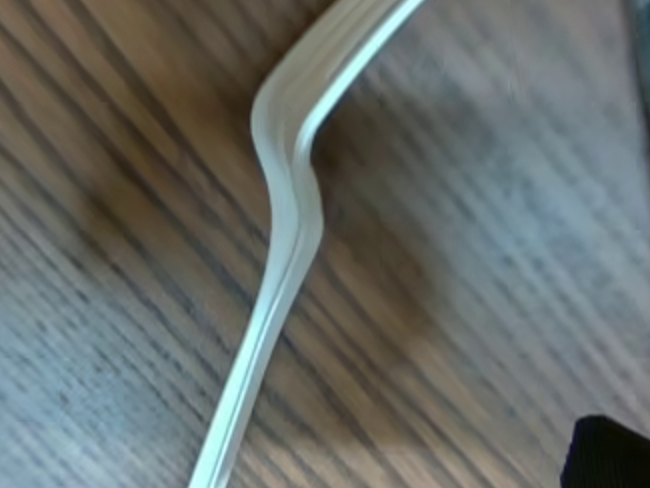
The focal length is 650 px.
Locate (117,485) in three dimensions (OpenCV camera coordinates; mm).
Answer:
(-45, 51, 137)

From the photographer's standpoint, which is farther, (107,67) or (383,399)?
(383,399)

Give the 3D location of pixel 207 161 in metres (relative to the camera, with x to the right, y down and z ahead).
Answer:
(-0.022, -0.016, 0.119)

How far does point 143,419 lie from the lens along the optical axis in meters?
0.13

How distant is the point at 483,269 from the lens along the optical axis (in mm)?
131

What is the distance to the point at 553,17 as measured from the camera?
0.12 metres

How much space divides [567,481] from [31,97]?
10.9cm

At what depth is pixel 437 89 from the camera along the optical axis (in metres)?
0.12

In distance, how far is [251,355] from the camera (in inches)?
5.17

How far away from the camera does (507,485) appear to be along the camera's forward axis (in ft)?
0.48

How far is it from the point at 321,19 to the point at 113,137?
0.04m

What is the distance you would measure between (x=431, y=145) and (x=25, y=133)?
76mm

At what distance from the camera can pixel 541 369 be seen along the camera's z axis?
5.43 inches

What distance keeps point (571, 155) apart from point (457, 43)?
30 mm

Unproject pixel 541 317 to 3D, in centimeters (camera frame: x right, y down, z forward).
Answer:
(4.2, 1.4, 13.5)

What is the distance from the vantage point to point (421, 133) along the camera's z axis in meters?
0.12

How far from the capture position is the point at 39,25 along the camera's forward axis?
0.359 ft

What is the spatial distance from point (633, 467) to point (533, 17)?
0.07m

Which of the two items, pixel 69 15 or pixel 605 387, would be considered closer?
pixel 69 15

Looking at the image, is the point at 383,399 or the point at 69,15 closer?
the point at 69,15

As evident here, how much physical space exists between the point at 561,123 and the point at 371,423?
0.07 meters
